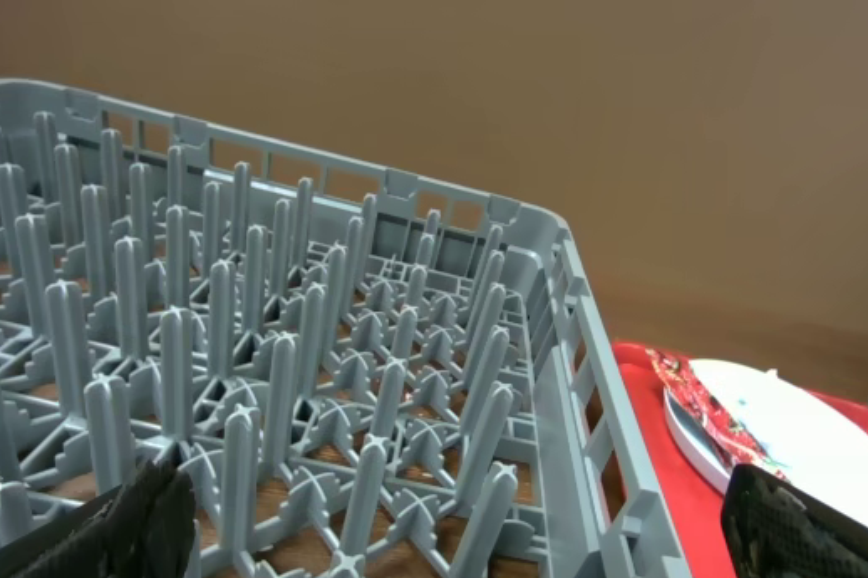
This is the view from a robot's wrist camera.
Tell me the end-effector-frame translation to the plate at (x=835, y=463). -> right 29.3 centimeters, then down 22.3 centimeters, then forward 25.1 centimeters
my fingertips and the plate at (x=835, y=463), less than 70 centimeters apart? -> yes
